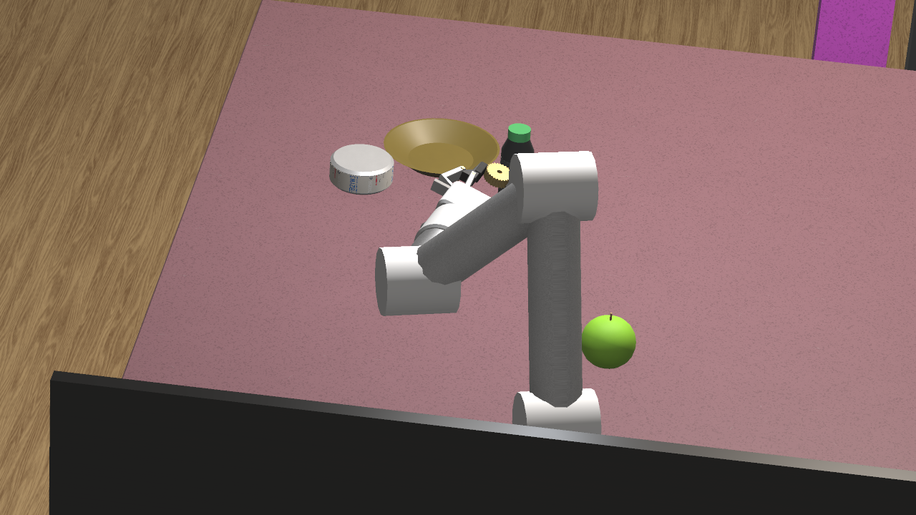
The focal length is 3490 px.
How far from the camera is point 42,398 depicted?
564.6cm

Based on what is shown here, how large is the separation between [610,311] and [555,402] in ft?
1.56

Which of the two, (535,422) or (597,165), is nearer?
(535,422)

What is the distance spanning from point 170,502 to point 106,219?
236.1cm

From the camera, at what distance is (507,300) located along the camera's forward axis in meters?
4.42

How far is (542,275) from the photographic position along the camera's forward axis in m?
3.95

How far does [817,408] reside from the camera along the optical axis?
4.25 m

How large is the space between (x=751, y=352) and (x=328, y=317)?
1.739ft

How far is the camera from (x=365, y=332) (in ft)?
14.22

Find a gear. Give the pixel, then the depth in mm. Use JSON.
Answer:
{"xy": [497, 175], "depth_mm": 4239}

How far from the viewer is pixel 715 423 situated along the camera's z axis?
13.804 ft

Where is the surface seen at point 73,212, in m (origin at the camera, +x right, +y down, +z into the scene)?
(-0.681, -0.080, 6.175)

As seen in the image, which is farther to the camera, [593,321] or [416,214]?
[416,214]

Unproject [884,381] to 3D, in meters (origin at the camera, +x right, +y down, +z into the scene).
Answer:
(0.528, 0.154, 4.315)

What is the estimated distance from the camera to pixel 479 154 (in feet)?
15.54

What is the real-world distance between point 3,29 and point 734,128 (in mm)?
2299

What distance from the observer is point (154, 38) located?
6.78 m

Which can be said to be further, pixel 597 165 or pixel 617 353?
pixel 597 165
